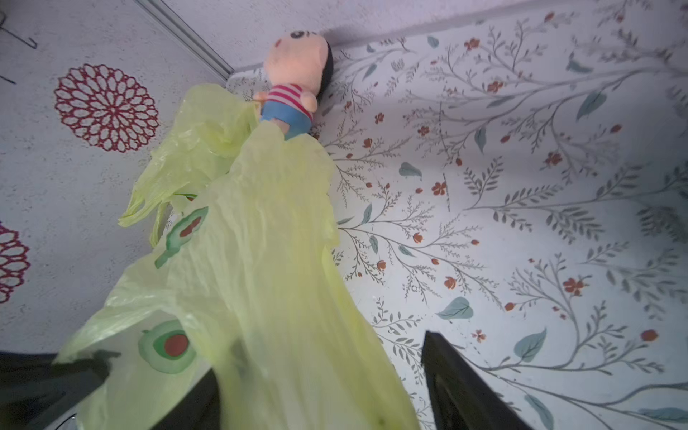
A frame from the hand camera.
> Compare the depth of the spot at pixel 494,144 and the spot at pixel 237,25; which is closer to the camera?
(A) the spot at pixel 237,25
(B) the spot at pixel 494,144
(B) the spot at pixel 494,144
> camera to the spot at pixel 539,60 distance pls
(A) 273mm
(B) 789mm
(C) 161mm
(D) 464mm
(A) 273mm
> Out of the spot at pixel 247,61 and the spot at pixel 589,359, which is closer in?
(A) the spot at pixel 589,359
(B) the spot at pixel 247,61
(A) the spot at pixel 589,359
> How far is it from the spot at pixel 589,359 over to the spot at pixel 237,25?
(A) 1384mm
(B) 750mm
(B) 750mm
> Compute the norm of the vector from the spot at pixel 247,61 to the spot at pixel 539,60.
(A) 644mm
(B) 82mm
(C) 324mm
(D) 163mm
(A) 644mm
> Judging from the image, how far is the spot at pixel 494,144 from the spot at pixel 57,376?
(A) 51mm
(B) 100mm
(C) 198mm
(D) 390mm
(D) 390mm
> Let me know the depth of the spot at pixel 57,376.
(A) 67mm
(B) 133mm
(B) 133mm
